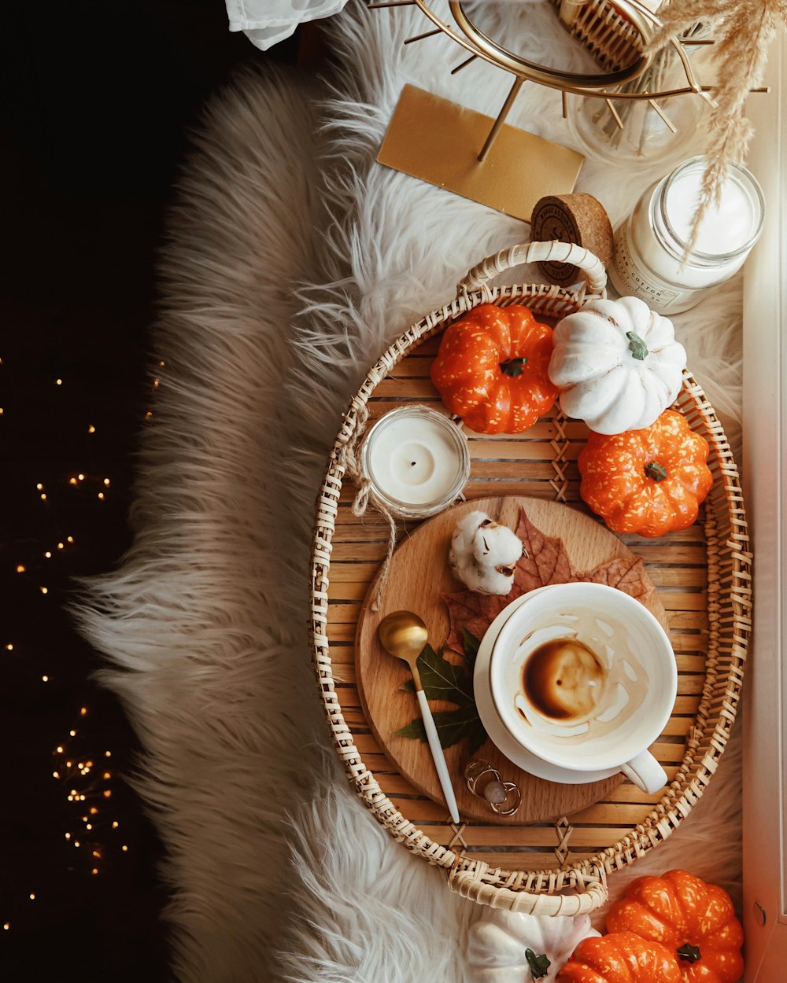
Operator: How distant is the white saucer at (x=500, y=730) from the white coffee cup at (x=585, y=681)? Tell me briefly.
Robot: Close to 6.0 centimeters.
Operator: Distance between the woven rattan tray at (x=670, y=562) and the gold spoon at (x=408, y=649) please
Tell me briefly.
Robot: Best guess: 18.7 centimeters.
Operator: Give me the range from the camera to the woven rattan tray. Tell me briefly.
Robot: Approximately 81.3 centimeters.
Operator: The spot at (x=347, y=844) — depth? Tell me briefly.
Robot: 79.4 centimeters.
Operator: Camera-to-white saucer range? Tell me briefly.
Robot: It's 74.6 centimeters away.
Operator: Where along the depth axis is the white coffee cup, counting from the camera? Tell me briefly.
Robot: 75.1 centimeters from the camera.
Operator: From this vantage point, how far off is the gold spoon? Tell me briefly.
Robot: I'd estimate 76.3 centimeters.
